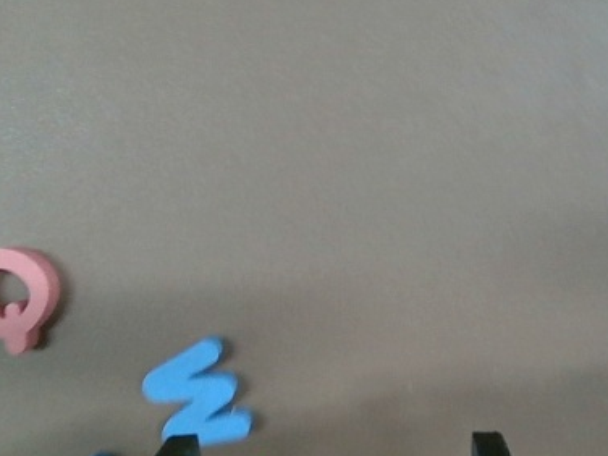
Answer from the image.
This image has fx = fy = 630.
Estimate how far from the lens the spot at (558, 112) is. I'd estimate 22.2 cm.
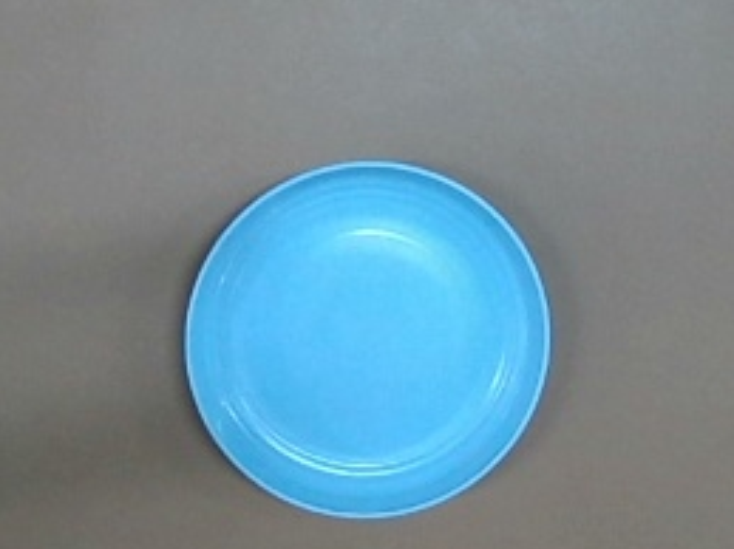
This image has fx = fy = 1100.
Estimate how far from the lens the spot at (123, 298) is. I'd estimate 60.5 cm.
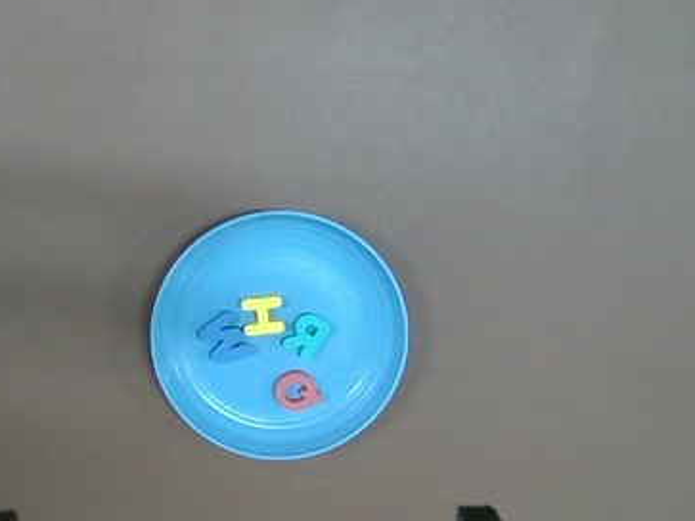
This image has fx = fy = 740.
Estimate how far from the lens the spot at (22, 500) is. I'd estimate 59.2 cm.
